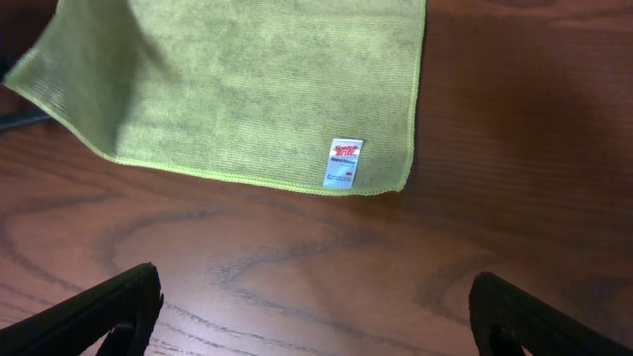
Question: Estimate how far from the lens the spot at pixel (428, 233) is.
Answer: About 217 mm.

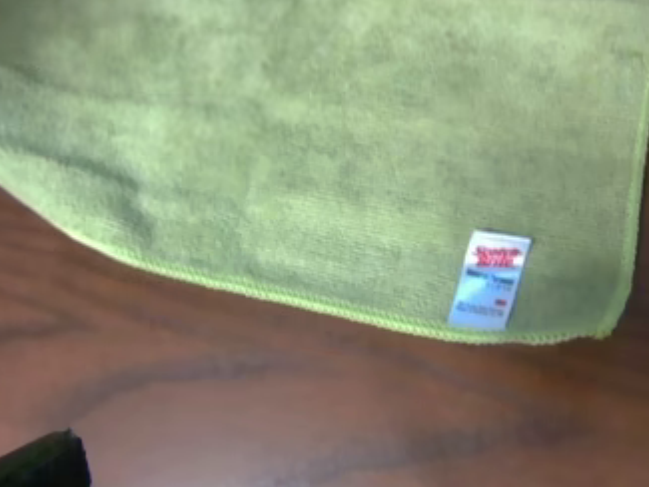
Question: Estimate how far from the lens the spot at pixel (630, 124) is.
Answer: About 230 mm.

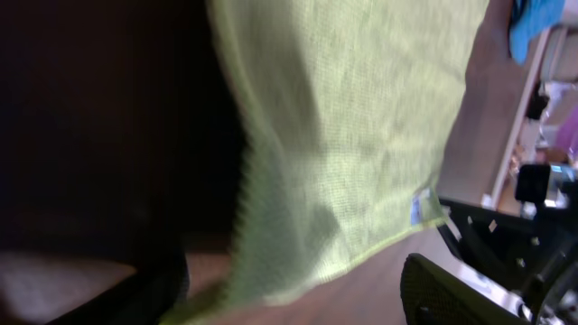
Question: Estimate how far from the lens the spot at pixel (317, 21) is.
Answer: About 109 mm.

